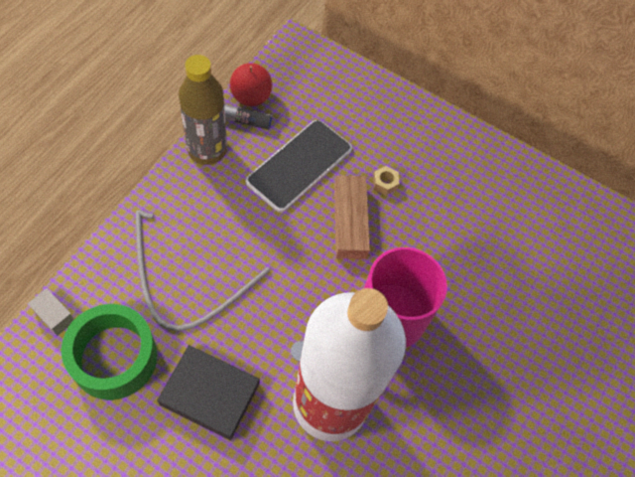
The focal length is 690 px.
distance from camera to the block at (52, 312) (metres) ... 0.81
the nut at (383, 186) distance from lens (metres) ... 0.94
depth excess of the spot at (403, 198) over the box at (208, 392) (metres) ... 0.17
the spot at (188, 110) depth value (metres) ... 0.85
d(the nut at (383, 186), the block at (52, 312)) (metres) ... 0.45
